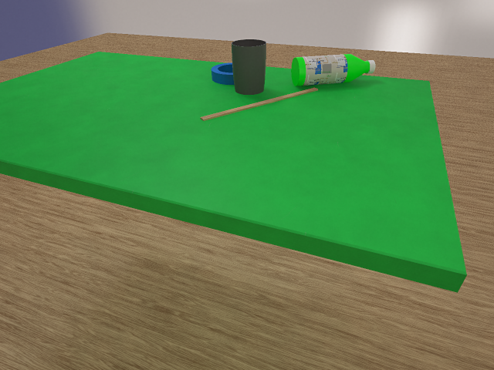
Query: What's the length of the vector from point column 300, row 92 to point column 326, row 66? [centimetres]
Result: 8.7
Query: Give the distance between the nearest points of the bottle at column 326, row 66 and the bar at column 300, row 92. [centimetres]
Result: 1.2
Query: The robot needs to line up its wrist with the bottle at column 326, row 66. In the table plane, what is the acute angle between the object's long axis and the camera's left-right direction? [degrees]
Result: 10
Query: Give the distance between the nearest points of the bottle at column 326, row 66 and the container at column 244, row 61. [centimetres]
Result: 7.1
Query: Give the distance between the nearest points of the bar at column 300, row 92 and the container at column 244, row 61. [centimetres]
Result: 4.8
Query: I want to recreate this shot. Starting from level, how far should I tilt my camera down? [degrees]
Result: 34
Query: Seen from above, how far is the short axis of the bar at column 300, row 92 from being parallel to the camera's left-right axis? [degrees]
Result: 57
